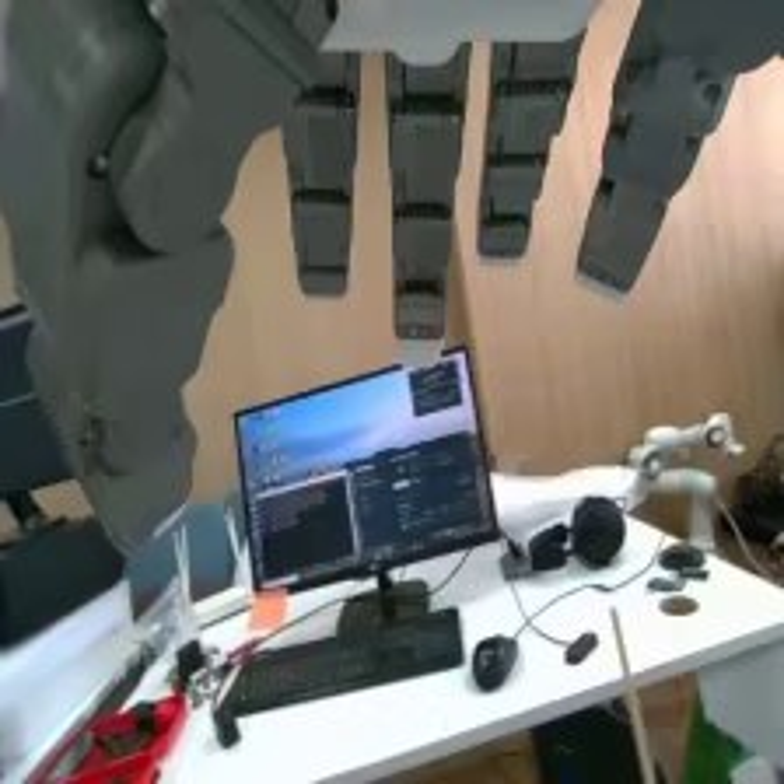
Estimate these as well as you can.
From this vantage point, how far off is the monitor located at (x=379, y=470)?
That's 1.036 metres.
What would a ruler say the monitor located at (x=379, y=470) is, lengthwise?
Estimated 0.519 metres.
